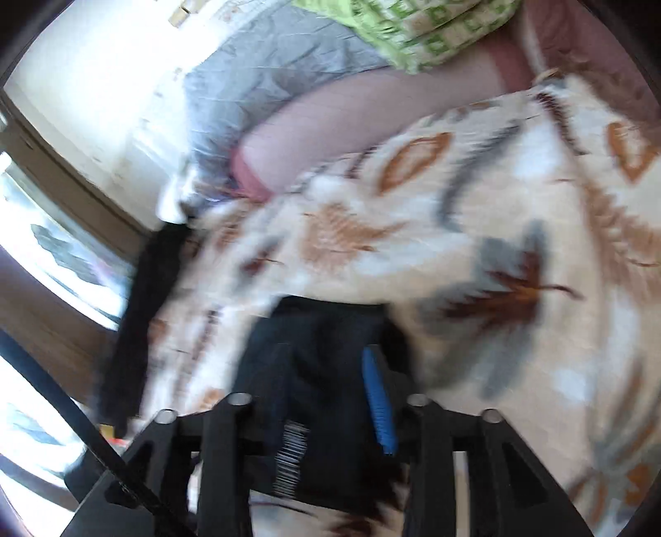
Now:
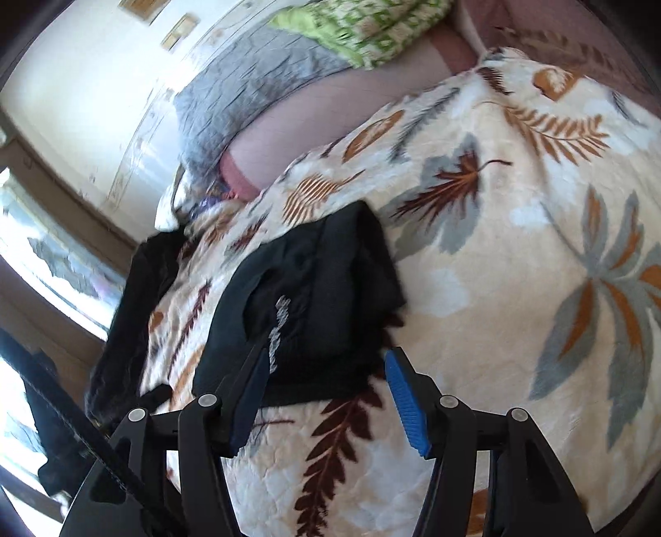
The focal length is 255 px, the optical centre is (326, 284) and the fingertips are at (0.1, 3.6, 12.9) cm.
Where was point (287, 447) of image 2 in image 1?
[302, 529]
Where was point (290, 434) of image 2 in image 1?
[304, 521]
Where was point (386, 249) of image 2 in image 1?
[418, 365]
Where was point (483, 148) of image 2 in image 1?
[556, 259]
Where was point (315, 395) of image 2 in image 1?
[329, 504]
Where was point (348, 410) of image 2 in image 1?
[356, 521]
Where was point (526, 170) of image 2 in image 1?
[594, 318]
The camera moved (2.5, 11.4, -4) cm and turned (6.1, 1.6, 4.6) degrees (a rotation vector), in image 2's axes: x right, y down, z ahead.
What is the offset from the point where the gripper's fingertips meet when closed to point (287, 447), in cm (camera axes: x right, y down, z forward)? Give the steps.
Match in image 1: (302, 529)
Lens distortion: too large to triangulate
Depth by eye ≈ 16.2 cm
Right of the camera ≈ -2.9 cm
Down from the camera ≈ 12.2 cm
From the fingertips = (right, down, depth) − fingertips = (-2.9, 12.2, 16.2) − (0.1, 3.6, 12.9) = (-3.0, 8.6, 3.3) cm
Would the fingertips close on that exact spot? no
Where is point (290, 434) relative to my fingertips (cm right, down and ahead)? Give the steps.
Match in image 1: (304, 521)
Lens distortion: too large to triangulate
Depth by eye ≈ 16.8 cm
Right of the camera ≈ -2.8 cm
Down from the camera ≈ 11.4 cm
From the fingertips = (right, down, depth) − fingertips = (-2.8, 11.4, 16.8) − (0.1, 3.6, 12.9) = (-2.9, 7.8, 3.9) cm
Would the fingertips close on that exact spot? no
